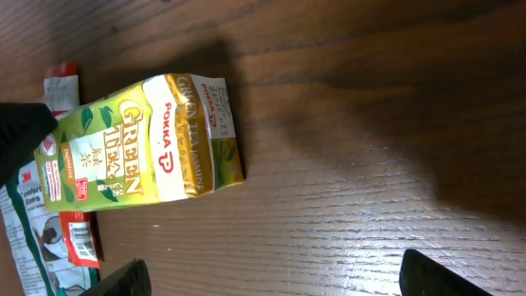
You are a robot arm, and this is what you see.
Teleop here, how wide is the packet near (138, 150) so I can set the jaws?
[A] 2.2 inches [B] 3.2 inches
[A] 2.2 inches
